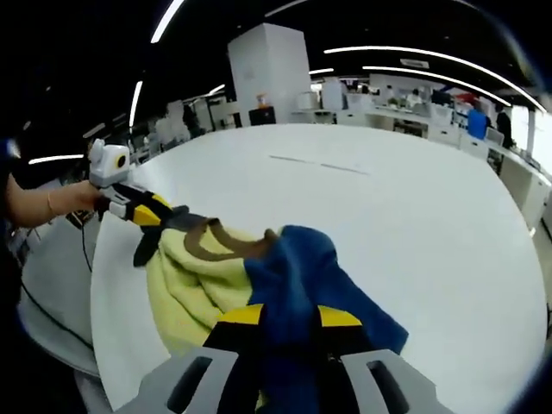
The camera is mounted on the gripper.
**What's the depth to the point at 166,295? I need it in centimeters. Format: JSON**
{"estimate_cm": 16.6}

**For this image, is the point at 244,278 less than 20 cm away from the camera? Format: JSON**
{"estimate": true}

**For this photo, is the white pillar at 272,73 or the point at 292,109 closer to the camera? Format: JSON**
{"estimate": "white pillar at 272,73"}

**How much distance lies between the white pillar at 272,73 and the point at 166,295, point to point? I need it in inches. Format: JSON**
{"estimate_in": 129.2}

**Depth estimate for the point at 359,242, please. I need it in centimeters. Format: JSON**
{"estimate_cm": 19.5}

